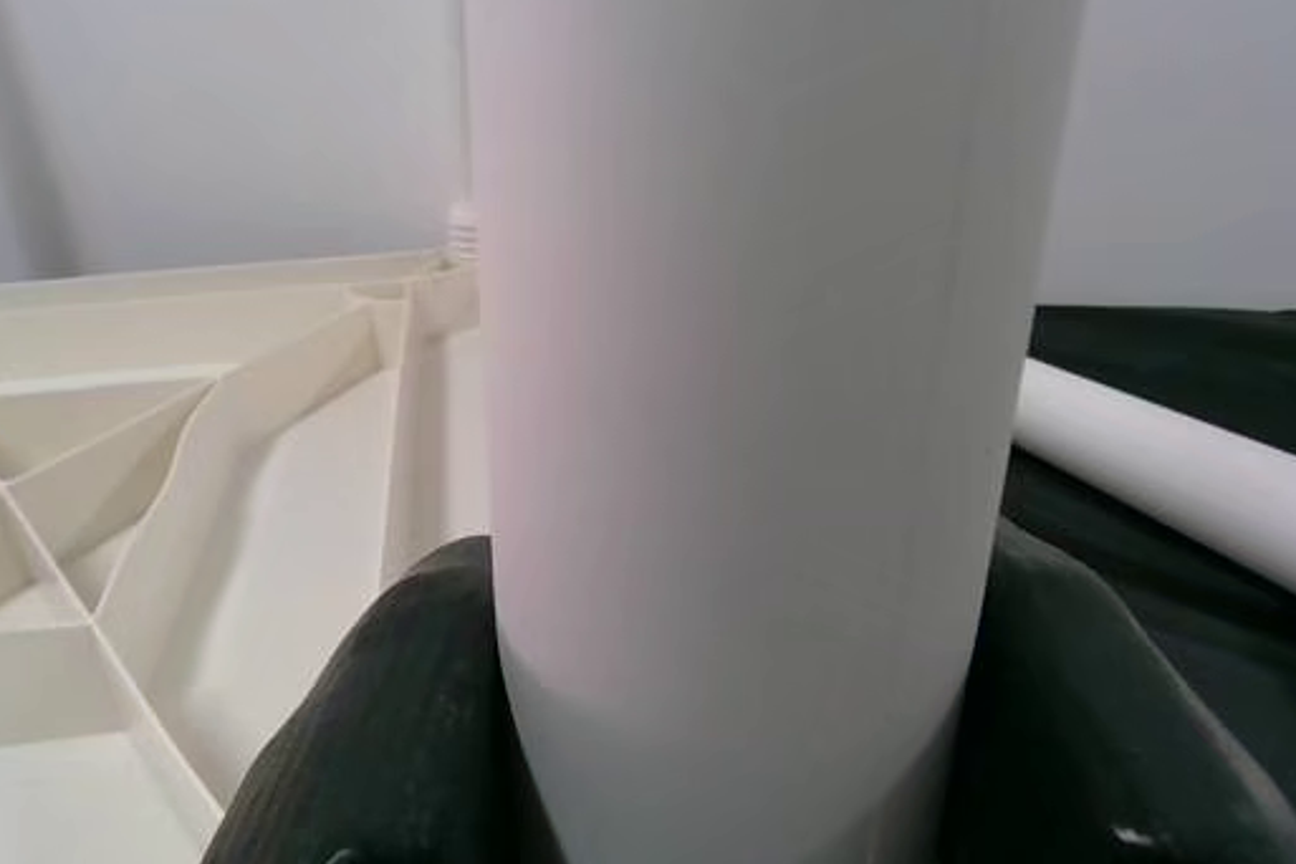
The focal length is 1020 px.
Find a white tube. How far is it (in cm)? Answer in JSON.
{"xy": [769, 112], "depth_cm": 5.2}
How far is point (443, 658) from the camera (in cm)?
6.8
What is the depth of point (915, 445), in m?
0.06
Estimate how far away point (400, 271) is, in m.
0.52
